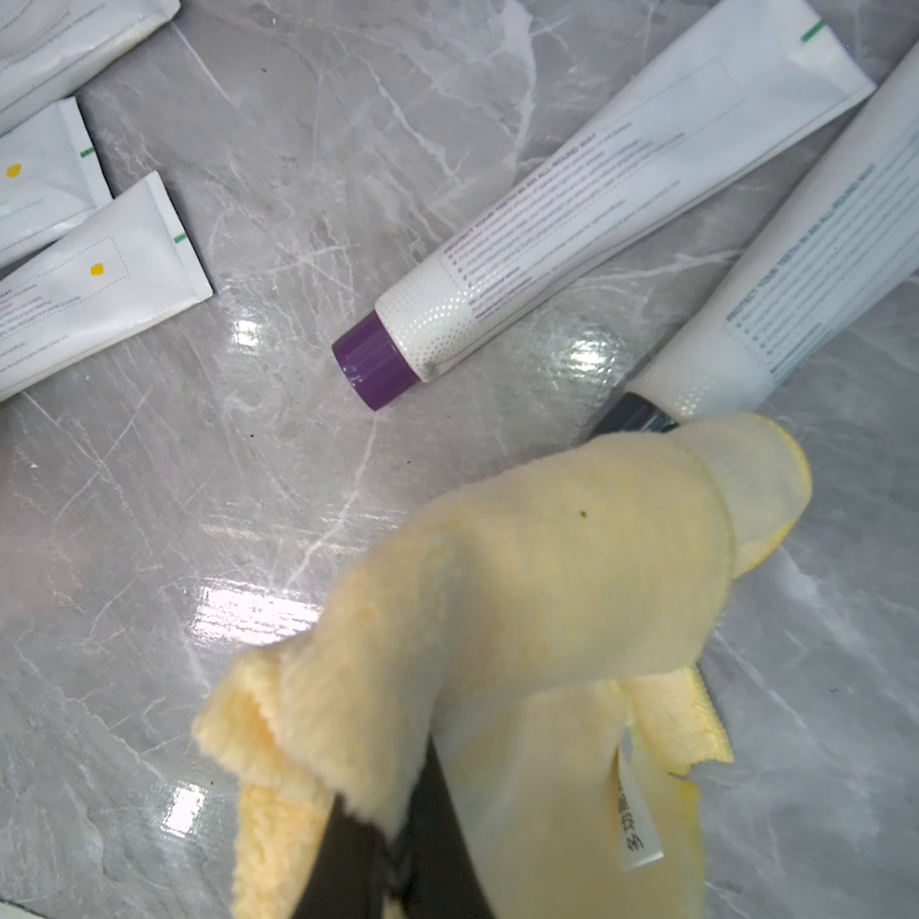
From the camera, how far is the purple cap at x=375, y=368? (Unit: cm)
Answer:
16.8 centimetres
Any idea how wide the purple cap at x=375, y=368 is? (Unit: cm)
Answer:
1.9 centimetres
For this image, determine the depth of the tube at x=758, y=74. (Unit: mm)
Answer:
162 millimetres
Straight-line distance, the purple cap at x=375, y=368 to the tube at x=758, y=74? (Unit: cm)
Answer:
14.8 centimetres
